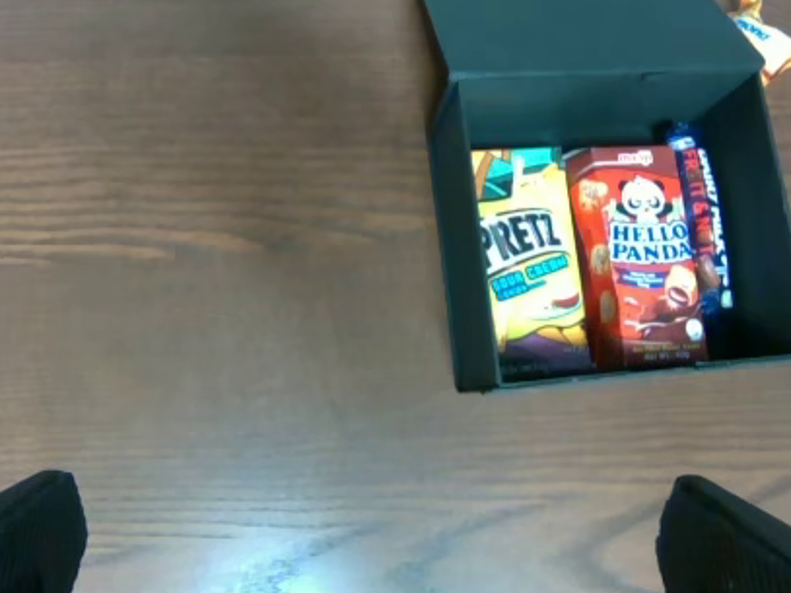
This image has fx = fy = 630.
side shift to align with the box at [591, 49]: Right: 13.9cm
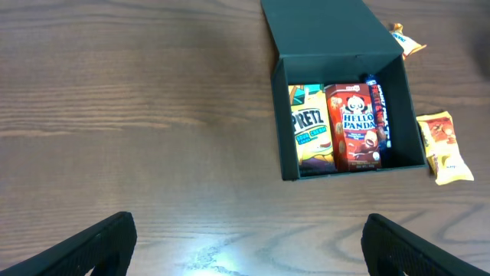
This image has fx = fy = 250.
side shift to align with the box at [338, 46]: Right: 14.2cm
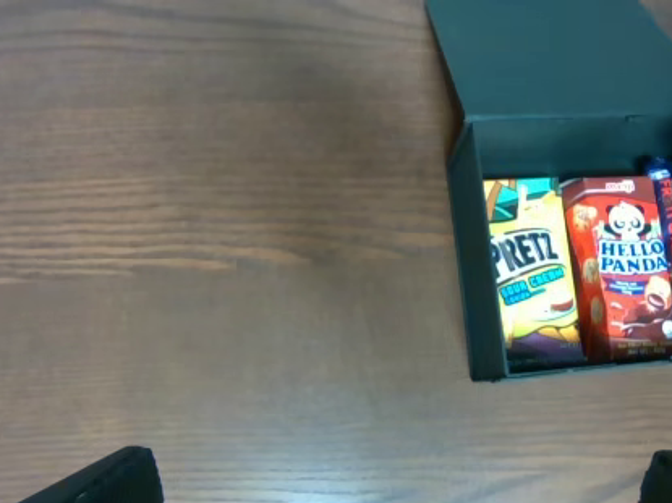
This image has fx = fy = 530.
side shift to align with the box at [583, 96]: Right: 13.9cm
